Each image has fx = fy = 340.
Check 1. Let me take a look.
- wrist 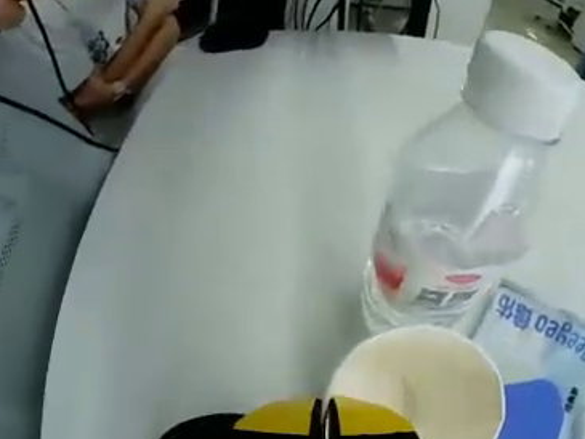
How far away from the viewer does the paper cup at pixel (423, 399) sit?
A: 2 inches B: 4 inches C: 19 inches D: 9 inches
B
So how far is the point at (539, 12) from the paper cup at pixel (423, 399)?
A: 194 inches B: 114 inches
A
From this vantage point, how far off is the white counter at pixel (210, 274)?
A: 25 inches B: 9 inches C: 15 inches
B
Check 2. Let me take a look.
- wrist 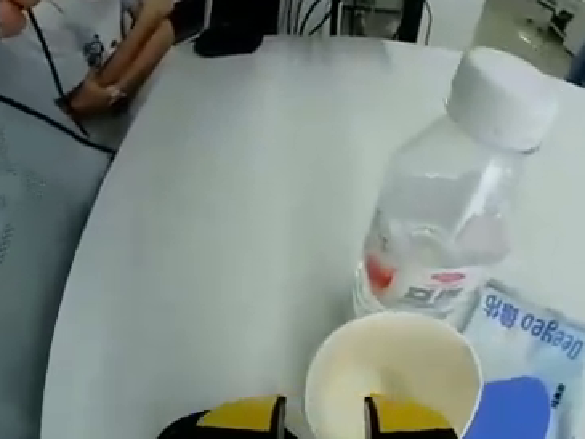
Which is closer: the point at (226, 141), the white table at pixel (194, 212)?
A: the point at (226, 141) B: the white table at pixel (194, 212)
B
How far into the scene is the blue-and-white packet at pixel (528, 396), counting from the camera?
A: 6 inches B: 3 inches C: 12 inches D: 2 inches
A
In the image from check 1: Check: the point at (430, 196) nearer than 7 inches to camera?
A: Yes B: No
A
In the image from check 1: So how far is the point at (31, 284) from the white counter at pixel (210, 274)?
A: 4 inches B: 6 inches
B
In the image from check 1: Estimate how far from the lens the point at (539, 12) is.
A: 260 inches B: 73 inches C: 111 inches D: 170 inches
C
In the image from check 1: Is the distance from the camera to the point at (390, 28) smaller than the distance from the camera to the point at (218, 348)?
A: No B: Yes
A
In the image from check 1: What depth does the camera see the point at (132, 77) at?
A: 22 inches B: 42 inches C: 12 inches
A
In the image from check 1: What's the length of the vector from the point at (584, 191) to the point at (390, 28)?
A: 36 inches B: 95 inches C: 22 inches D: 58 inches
B
